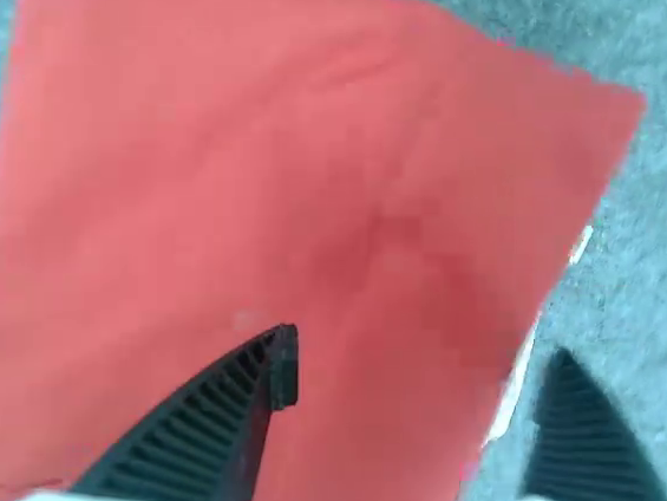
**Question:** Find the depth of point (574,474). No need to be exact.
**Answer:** 0.08 m

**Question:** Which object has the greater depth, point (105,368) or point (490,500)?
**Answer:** point (490,500)

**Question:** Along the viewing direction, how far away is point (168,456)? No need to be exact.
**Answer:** 0.09 m

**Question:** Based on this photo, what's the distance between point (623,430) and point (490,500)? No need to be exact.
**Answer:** 0.18 m

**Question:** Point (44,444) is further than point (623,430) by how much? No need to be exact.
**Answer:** 0.06 m

